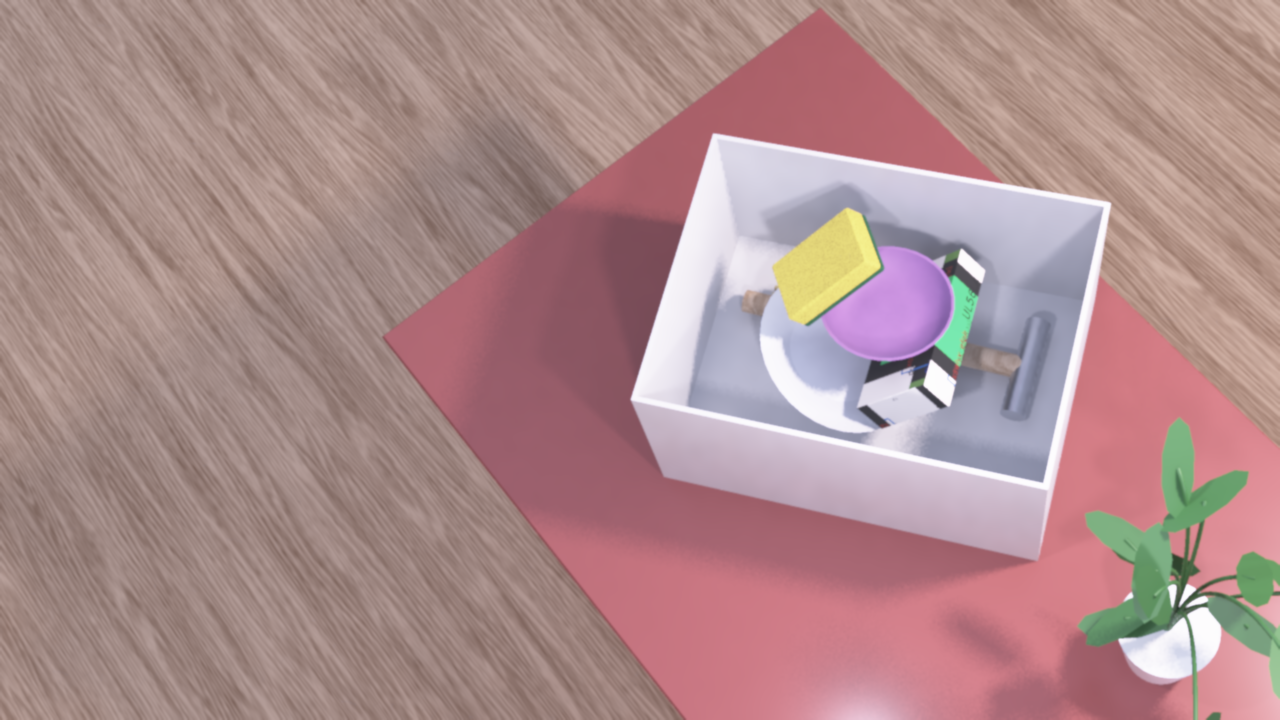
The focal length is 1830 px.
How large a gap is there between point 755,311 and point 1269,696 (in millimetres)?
655

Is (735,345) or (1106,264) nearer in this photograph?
(735,345)

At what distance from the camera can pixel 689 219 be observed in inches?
71.96

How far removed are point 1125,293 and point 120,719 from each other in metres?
1.637

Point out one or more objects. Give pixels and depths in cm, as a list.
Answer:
- bowl (895,309): 186.4 cm

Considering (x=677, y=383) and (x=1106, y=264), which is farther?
(x=1106, y=264)

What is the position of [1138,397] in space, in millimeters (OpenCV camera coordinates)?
(521, 39, 1911)

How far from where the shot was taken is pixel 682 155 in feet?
6.931

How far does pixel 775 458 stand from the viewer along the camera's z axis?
5.898 feet

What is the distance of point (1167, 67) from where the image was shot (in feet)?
9.483

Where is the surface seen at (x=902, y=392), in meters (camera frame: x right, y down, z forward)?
(0.261, 0.032, 1.816)

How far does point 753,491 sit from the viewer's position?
191.6 cm

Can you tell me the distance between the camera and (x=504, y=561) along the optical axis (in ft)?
8.977

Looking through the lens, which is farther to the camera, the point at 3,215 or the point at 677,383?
the point at 3,215

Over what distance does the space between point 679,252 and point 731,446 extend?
7.84 inches

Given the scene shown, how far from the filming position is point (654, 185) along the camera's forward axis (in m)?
2.103

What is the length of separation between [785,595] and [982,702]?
22.5 centimetres

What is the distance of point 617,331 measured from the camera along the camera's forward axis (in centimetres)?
203.6
